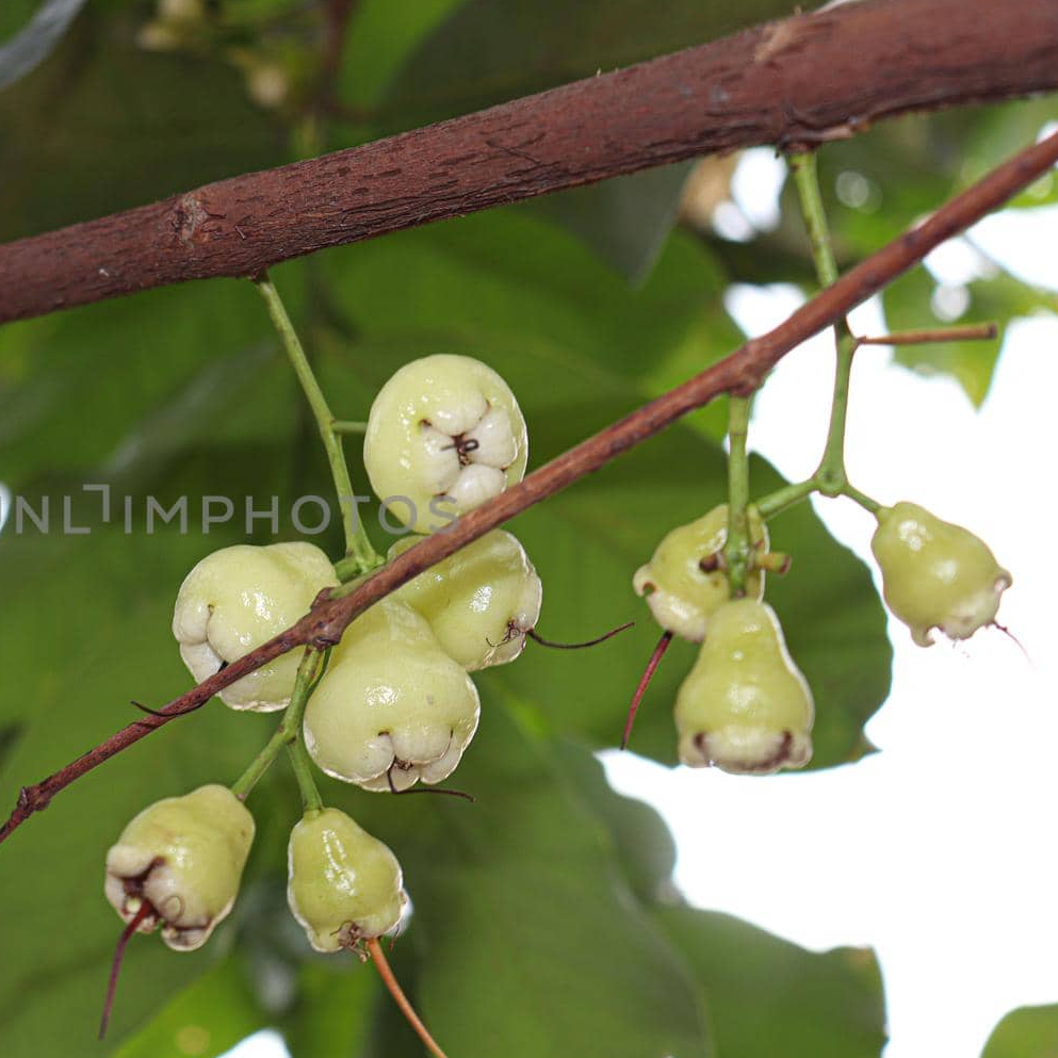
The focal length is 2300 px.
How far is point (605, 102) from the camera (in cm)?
46.6
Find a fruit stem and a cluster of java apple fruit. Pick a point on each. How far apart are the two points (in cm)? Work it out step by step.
Fruit stem: pixel (841, 332), depth ~ 44.5 cm
Cluster of java apple fruit: pixel (365, 678), depth ~ 47.4 cm
Offset in the image plane ~ 11.4 cm
Depth offset = 47.4 - 44.5 = 2.9 cm
Straight-line distance = sqrt(offset in the image plane**2 + depth offset**2) = sqrt(11.4**2 + 2.9**2) = 11.8 cm
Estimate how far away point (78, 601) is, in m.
0.722
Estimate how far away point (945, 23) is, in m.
0.440
